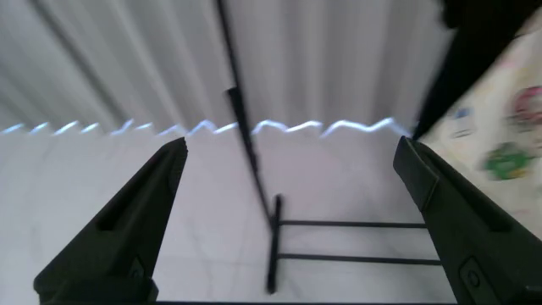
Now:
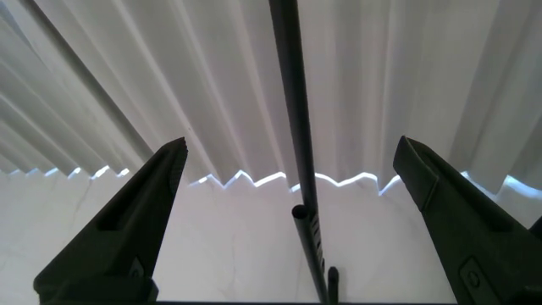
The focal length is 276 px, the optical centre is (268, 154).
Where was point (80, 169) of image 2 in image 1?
[45, 125]
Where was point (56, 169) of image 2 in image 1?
[18, 125]
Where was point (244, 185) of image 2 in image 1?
[207, 133]
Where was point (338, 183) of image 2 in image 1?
[286, 129]
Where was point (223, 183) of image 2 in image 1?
[189, 130]
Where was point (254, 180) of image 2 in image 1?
[216, 127]
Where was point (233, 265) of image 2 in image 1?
[195, 196]
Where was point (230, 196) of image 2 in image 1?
[195, 144]
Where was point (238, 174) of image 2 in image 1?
[202, 123]
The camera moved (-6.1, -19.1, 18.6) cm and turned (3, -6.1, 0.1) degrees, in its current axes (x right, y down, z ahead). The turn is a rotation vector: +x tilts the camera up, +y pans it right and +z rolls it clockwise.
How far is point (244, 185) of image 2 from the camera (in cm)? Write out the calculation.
In image 1: (207, 133)
Lens distortion: small
With the camera's turn undone = (207, 133) rotated by (-3, 6.1, -0.1) degrees = (237, 148)
Parallax in y = 148 - 185 = -37 px
Pixels from centre = 148 - 154 = -6 px
Depth = (focal length · move down - pixels from centre · move ahead) / parallax = (276 · (-19.1) - (-6) · 18.6) / (-37) = (-5271.6 - (-111.6)) / (-37) = -5160 / (-37) = 139.5 cm
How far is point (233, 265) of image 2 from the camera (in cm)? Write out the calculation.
In image 1: (195, 196)
Lens distortion: small
With the camera's turn undone = (195, 196) rotated by (-3, 6.1, -0.1) degrees = (225, 210)
Parallax in y = 210 - 265 = -55 px
Pixels from centre = 210 - 154 = 56 px
Depth = (focal length · move down - pixels from centre · move ahead) / parallax = (276 · (-19.1) - 56 · 18.6) / (-55) = (-5271.6 - 1041.6) / (-55) = -6313.2 / (-55) = 114.8 cm
